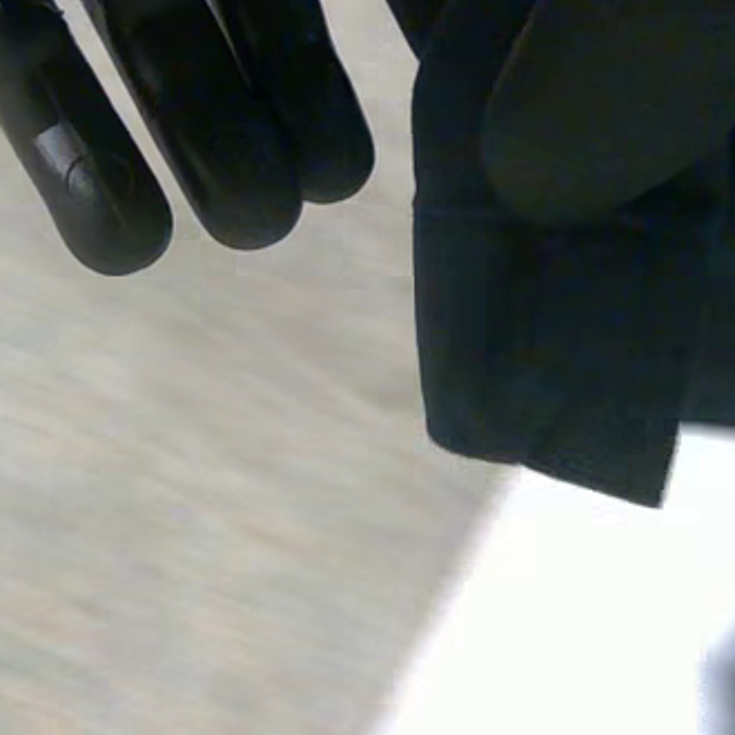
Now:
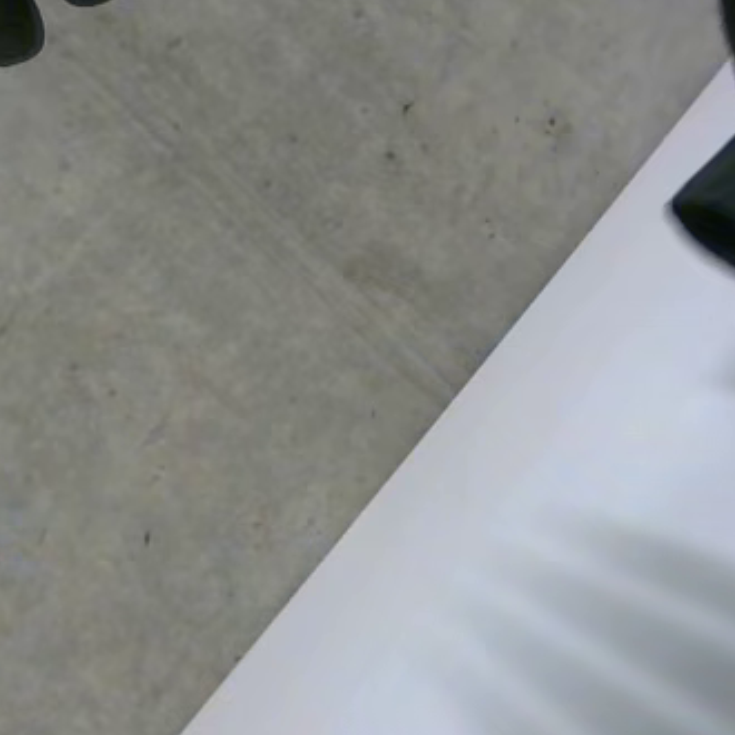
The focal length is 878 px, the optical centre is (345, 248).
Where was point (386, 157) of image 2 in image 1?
[402, 284]
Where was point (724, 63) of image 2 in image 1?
hidden
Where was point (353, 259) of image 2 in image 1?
[388, 388]
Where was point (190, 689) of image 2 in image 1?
out of view
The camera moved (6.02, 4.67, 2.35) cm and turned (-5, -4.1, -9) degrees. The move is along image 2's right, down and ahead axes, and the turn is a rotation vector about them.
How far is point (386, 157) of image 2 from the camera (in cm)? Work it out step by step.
Match in image 1: (402, 284)
Lens distortion: small
Corrected for the turn = (402, 284) rotated by (5, 4.1, 9) degrees = (465, 221)
Shift in x = 465 - 386 = 79 px
Pixels from centre = 465 - 345 = 120 px
Depth = (focal length * move right - pixels from centre * move ahead) / shift = (878 * 6.02 - 120 * 2.35) / 79 = (5285.56 - 282) / 79 = 5003.56 / 79 = 63.3 cm
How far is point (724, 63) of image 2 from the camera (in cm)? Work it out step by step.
Match in image 1: hidden, so can't triangulate
Estimated depth ~ 72.2 cm
